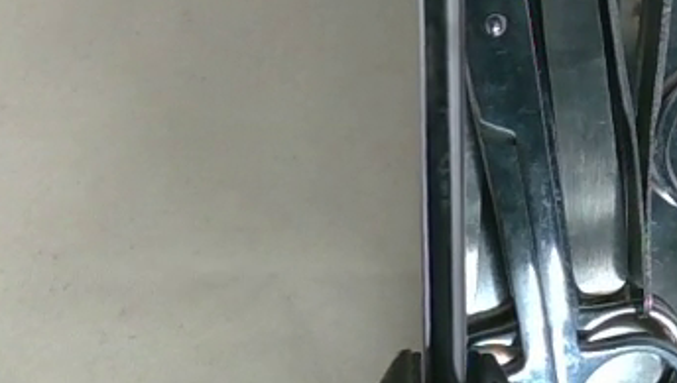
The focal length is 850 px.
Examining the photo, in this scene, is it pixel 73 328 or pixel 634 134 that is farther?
pixel 73 328

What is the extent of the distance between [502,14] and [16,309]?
4.26 inches

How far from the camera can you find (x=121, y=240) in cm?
16.8

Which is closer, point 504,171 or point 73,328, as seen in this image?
point 504,171

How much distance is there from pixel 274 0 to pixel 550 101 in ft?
0.17

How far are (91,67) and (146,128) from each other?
1.4 centimetres

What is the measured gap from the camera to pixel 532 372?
162mm

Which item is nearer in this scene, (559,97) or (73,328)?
(559,97)

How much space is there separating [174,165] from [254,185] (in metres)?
0.01

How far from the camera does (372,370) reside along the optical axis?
0.18m

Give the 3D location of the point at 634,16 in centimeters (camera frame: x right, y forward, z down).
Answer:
(5.2, 14.7, -3.1)

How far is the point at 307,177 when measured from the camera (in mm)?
165

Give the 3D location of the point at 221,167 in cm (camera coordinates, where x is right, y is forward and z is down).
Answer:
(-2.1, 16.4, -0.4)

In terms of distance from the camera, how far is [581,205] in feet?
0.51

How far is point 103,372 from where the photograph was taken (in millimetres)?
178

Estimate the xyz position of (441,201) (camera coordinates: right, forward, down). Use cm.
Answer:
(1.6, 12.6, 0.2)

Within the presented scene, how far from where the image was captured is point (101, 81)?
0.16 m

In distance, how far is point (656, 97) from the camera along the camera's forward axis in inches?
5.98

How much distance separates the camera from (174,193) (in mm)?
165

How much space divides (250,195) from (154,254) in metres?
0.02

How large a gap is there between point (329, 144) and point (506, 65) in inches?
1.45
